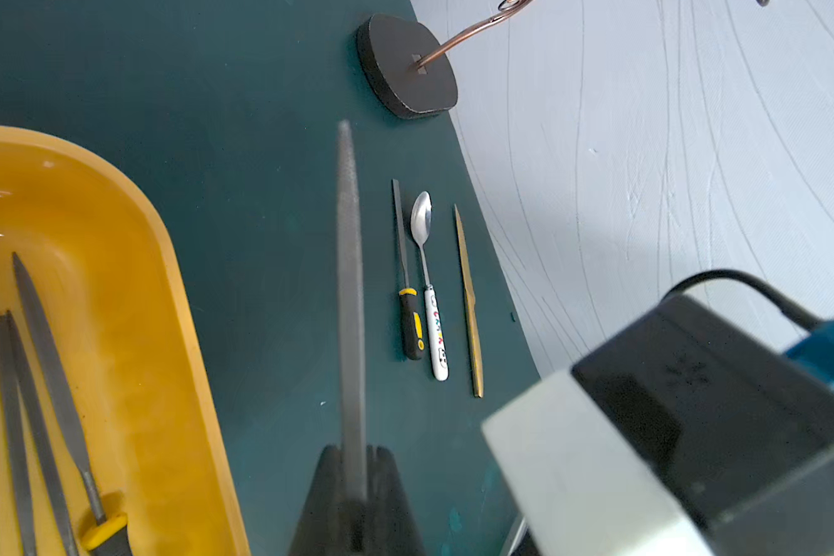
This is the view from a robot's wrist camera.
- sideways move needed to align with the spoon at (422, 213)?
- Right by 6.5 centimetres
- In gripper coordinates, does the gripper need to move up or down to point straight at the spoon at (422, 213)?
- Down
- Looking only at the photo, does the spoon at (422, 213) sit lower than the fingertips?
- No
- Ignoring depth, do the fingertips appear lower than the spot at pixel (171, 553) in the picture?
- No
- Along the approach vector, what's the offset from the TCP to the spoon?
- Roughly 34.1 centimetres
